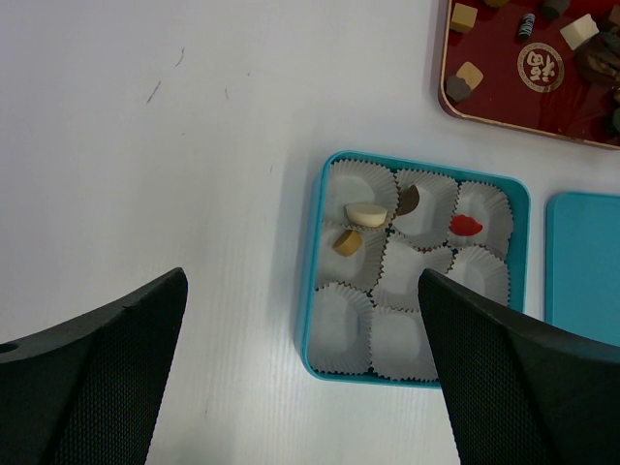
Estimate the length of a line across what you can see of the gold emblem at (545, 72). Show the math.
True span ≈ 5.5 cm
Edges: (522, 49), (559, 85)
Apparent span = √((559 - 522)² + (85 - 49)²) = 52 px
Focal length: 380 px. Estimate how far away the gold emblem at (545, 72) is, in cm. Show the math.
Distance = focal length · true span / apparent span = 380 · 5.5 / 52 = 40.2 cm
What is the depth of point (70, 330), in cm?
8.8
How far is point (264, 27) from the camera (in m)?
0.360
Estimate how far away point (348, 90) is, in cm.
36.7
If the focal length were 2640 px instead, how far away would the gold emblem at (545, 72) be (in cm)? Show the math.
Distance = focal length · true span / apparent span = 2640 · 5.5 / 52 = 279.2 cm
